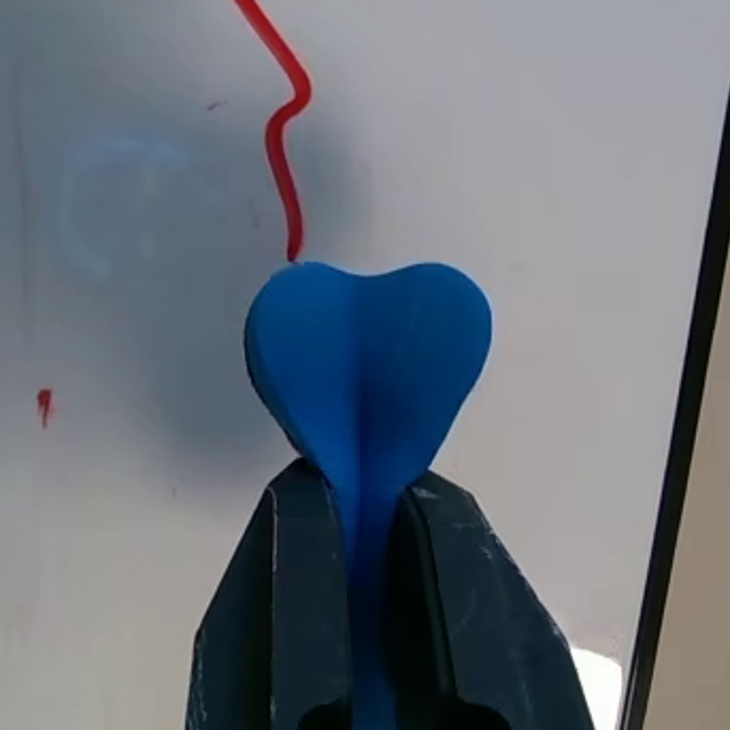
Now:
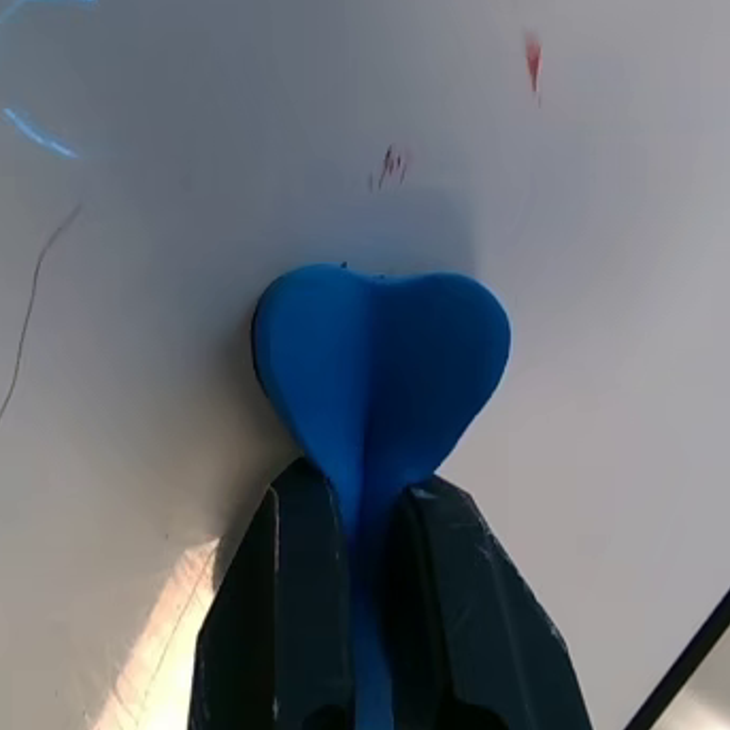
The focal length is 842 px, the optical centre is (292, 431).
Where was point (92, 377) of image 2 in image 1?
[97, 219]
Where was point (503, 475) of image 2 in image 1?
[458, 189]
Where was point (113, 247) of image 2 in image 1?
[76, 112]
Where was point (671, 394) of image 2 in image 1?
[570, 65]
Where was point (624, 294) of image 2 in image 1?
out of view
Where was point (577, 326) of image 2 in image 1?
[457, 37]
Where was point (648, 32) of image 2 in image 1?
out of view
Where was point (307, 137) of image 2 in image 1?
out of view
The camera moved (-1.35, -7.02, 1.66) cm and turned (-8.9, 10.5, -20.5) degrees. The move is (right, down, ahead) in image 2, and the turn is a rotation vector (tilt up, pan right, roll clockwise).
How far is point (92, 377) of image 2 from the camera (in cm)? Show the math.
In image 1: (97, 219)
Lens distortion: small
Without the rotation = (97, 219) rotated by (8.9, -10.5, 20.5) degrees = (35, -33)
Disparity in y = -33 - 377 = -410 px
Pixels from centre = -33 - 431 = -464 px
Depth = (focal length · move down - pixels from centre · move ahead) / disparity = (842 · (-7.02) - (-464) · 1.66) / (-410) = (-5910.84 - (-770.24)) / (-410) = -5140.6 / (-410) = 12.5 cm
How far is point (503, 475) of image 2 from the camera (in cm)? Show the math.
In image 1: (458, 189)
Lens distortion: small
Without the rotation = (458, 189) rotated by (8.9, -10.5, 20.5) degrees = (408, 101)
Disparity in y = 101 - 475 = -374 px
Pixels from centre = 101 - 431 = -330 px
Depth = (focal length · move down - pixels from centre · move ahead) / disparity = (842 · (-7.02) - (-330) · 1.66) / (-374) = (-5910.84 - (-547.8)) / (-374) = -5363.04 / (-374) = 14.3 cm
